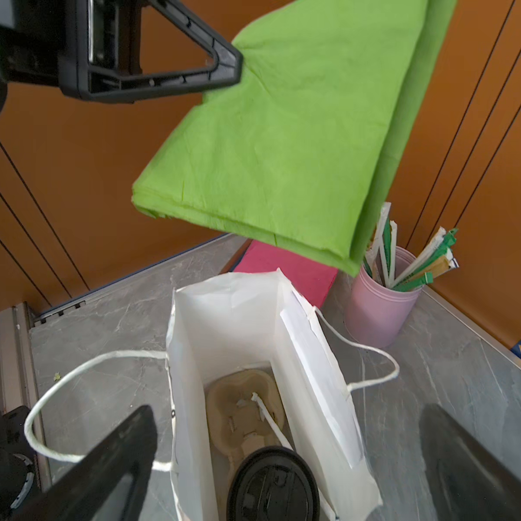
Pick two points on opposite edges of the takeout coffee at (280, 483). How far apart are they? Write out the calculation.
Actual size ≈ 7.9 cm
Opposite edges: (232, 483), (315, 483)
Size in pixels = 315 - 232 = 83 px
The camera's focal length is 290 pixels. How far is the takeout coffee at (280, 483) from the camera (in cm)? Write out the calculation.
Distance = focal length × actual size / size in pixels = 290 × 7.9 / 83 = 27.6 cm
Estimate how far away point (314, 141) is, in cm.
15.5
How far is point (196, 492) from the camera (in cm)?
21.3
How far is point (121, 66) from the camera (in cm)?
15.4
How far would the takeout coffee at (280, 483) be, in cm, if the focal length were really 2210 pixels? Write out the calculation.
Distance = focal length × actual size / size in pixels = 2210 × 7.9 / 83 = 210.3 cm
